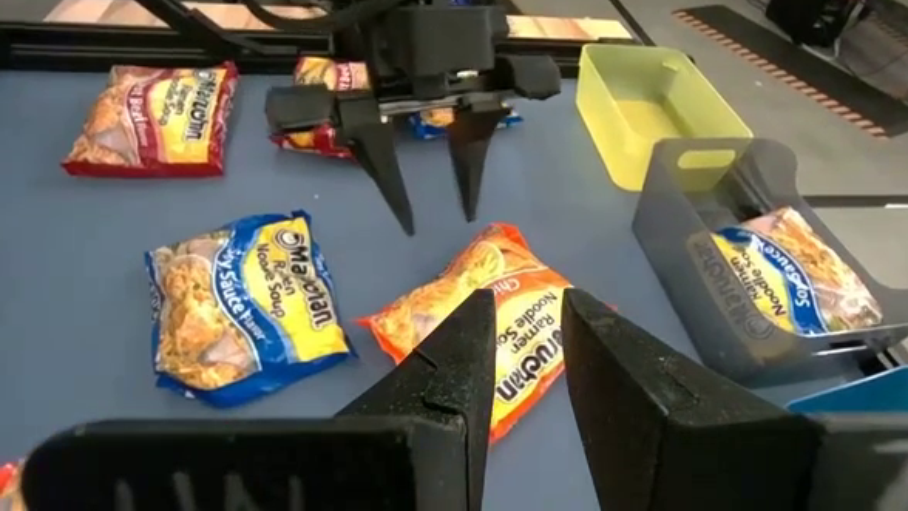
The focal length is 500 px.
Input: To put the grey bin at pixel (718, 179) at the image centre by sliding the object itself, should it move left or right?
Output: left
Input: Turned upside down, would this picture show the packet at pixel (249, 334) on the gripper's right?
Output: yes
